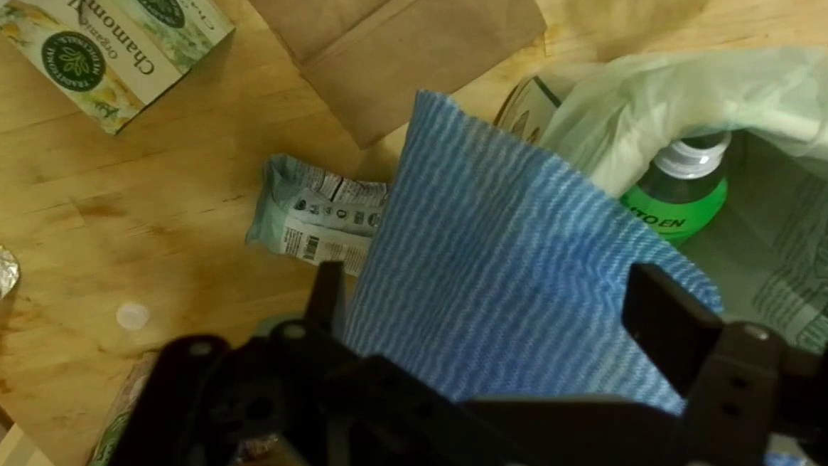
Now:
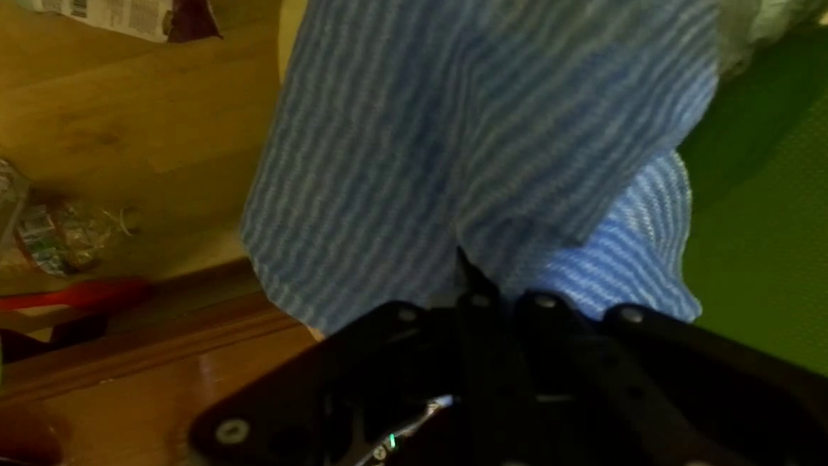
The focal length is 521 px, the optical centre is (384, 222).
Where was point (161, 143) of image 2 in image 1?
hidden
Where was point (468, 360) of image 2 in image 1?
on the gripper
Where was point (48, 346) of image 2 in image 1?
out of view
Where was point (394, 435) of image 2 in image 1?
on the gripper
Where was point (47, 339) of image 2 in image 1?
out of view
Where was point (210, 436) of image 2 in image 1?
on the gripper
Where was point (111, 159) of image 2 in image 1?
hidden
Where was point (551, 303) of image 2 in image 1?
on the gripper
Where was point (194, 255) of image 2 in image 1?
hidden
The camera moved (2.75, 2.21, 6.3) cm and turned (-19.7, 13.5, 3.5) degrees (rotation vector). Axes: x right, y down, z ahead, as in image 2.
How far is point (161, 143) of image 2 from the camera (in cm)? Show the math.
Same point in image 1: hidden, so can't triangulate
Estimated depth ≈ 46.4 cm
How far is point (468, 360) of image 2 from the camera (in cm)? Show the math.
Same point in image 1: it moves with the camera, so can't triangulate
Estimated depth ≈ 9.7 cm
